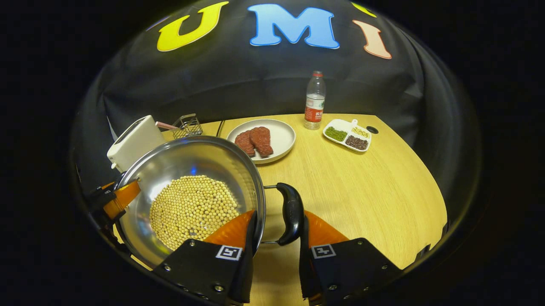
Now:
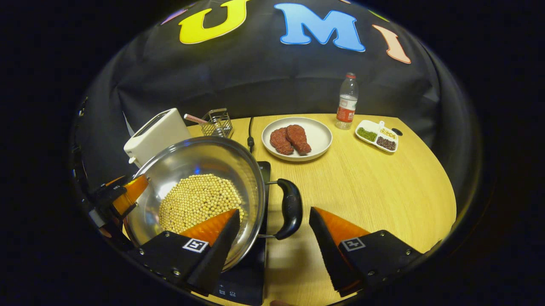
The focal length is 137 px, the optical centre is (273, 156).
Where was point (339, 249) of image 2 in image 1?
on the gripper
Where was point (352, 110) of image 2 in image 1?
[320, 110]
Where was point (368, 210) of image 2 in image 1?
[328, 213]
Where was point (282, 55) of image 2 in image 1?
[252, 57]
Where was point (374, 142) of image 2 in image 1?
[343, 141]
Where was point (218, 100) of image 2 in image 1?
[191, 104]
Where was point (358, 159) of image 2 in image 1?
[323, 160]
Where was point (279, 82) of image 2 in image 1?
[247, 84]
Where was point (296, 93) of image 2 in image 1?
[265, 95]
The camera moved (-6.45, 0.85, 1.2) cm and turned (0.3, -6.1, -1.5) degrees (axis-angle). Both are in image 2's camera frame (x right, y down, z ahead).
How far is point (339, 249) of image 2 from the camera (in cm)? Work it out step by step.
Same point in image 1: it moves with the camera, so can't triangulate
Depth by eye ≈ 6.4 cm
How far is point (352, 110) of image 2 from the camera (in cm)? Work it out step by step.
Same point in image 1: (320, 110)
Lens distortion: too large to triangulate
Depth by eye ≈ 37.7 cm
